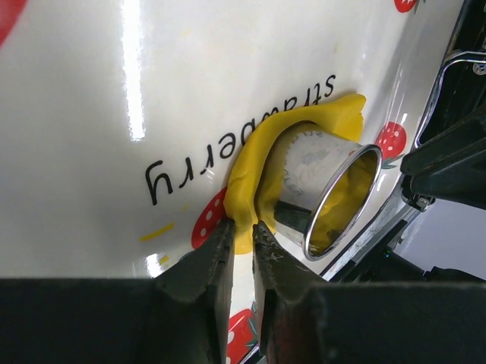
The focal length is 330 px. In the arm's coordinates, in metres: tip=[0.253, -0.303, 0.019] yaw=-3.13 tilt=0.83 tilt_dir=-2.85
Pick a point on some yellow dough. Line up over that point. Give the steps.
Yellow dough: at (250, 170)
Spot straight below the gripper: (241, 226)
Offset right in the image ≈ 0.005 m
Offset up in the image ≈ 0.028 m
Image right, in the arm's axes = (cos(yaw), sin(yaw)) = (cos(-3.13), sin(-3.13)) = (-1.000, -0.012)
Image up, in the arm's axes = (-sin(yaw), cos(yaw)) = (0.012, -1.000)
Move = offset right · image right + offset up · image up = 0.005 · (-1.000, -0.012) + 0.028 · (0.012, -1.000) = (-0.005, -0.028) m
Target = tip + move = (0.253, -0.303) + (-0.005, -0.028) = (0.248, -0.331) m
Distance to move = √((-0.005)² + (-0.028)²) = 0.028 m
Lined up to begin with (within 0.02 m)? 0.028 ≥ 0.02, so no
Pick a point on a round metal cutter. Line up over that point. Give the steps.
Round metal cutter: at (325, 190)
Spot straight below the gripper: (241, 226)
Offset right in the image ≈ 0.018 m
Offset up in the image ≈ 0.026 m
Image right, in the arm's axes = (cos(yaw), sin(yaw)) = (cos(-3.13), sin(-3.13)) = (-1.000, -0.012)
Image up, in the arm's axes = (-sin(yaw), cos(yaw)) = (0.012, -1.000)
Move = offset right · image right + offset up · image up = 0.018 · (-1.000, -0.012) + 0.026 · (0.012, -1.000) = (-0.018, -0.026) m
Target = tip + move = (0.253, -0.303) + (-0.018, -0.026) = (0.235, -0.329) m
Distance to move = √((-0.018)² + (-0.026)²) = 0.032 m
Lined up to begin with (within 0.02 m)? 0.032 ≥ 0.02, so no
